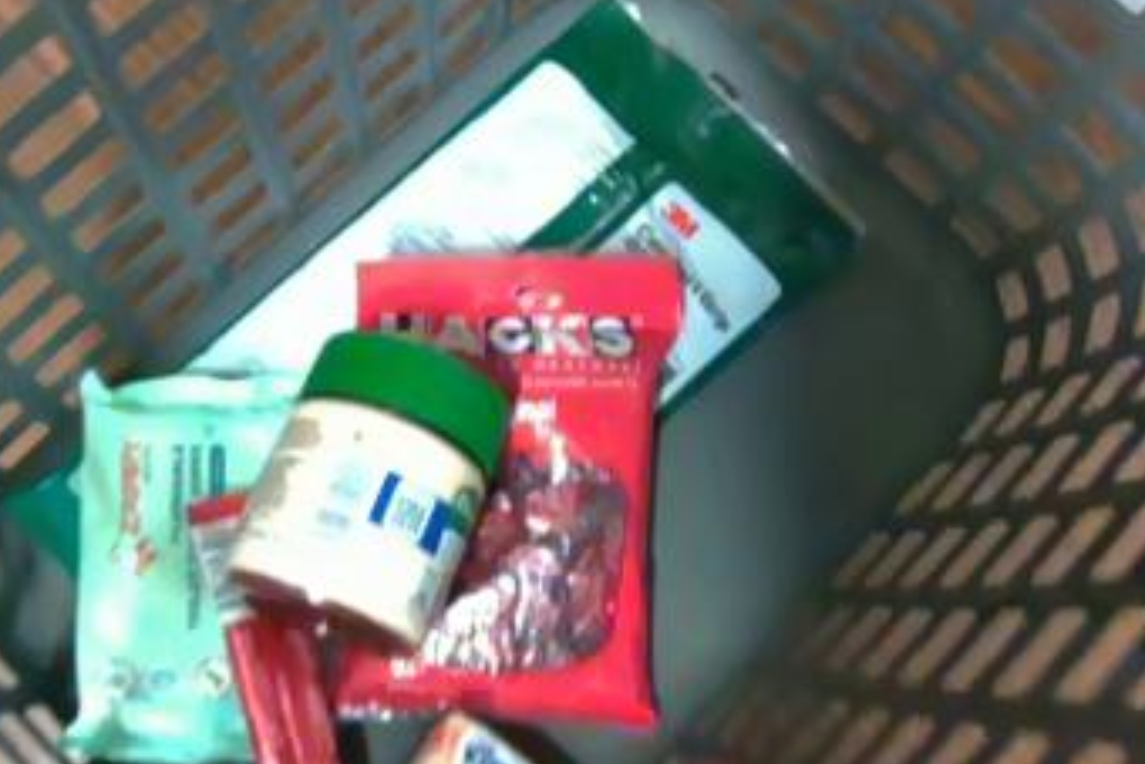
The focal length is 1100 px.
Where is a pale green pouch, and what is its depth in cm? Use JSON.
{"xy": [129, 550], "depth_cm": 35.9}
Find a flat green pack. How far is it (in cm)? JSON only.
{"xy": [587, 180], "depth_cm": 41.9}
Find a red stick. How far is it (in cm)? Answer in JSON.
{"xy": [281, 732], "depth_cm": 35.5}
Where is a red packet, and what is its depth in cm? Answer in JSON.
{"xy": [540, 429], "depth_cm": 37.1}
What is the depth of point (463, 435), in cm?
33.1
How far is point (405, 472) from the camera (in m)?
0.32
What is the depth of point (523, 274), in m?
0.38
